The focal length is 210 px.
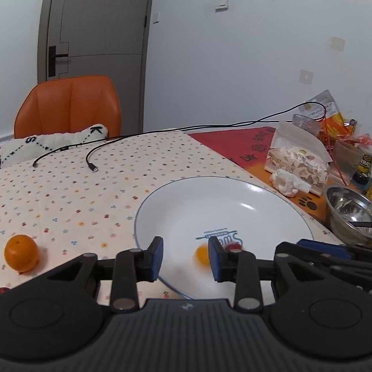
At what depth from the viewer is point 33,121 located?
680 millimetres

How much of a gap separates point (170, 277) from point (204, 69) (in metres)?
1.190

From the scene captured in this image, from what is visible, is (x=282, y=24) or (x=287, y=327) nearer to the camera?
(x=287, y=327)

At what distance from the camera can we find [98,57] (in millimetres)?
1316

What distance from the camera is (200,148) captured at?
19.86 inches

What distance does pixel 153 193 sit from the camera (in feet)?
0.862

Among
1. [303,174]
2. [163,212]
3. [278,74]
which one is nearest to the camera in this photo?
[163,212]

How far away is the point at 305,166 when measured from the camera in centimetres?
37.8

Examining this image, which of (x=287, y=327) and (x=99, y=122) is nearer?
(x=287, y=327)

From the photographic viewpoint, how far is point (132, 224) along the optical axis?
269mm

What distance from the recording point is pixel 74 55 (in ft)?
3.924

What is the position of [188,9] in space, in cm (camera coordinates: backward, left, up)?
(-101.6, -1.5, 112.6)

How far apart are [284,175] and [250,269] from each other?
0.314 metres

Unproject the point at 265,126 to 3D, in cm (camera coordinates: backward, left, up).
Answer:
(-82.0, -33.2, 25.0)

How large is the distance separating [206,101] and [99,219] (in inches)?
41.51

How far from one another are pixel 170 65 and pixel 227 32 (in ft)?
1.810

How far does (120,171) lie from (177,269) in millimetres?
234

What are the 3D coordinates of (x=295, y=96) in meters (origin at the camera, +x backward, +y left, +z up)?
(-0.730, -0.443, 0.367)

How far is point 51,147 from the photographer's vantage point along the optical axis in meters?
0.671

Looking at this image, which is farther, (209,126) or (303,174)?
(209,126)

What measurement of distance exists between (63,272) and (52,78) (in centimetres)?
165.6

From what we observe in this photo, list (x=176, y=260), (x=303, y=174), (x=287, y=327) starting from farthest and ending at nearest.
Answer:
(x=303, y=174), (x=176, y=260), (x=287, y=327)

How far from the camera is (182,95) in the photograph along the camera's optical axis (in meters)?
1.309
